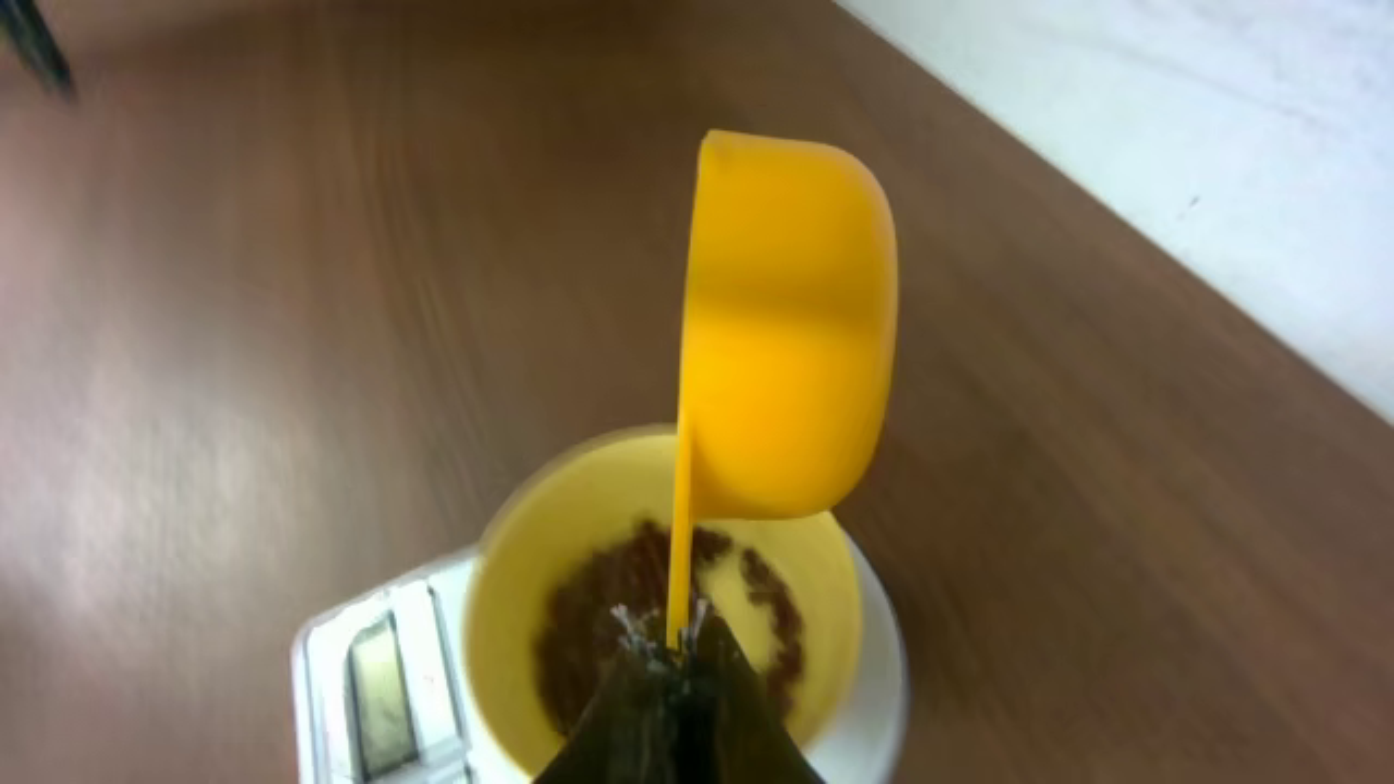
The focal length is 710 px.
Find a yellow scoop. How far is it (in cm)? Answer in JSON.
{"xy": [791, 253], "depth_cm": 9.7}
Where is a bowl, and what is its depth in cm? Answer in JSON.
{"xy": [569, 515], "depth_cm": 25.1}
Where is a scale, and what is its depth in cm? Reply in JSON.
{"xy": [388, 726], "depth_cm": 25.8}
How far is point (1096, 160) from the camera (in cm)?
42.3
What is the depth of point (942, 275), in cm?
40.3
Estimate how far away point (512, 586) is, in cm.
23.3
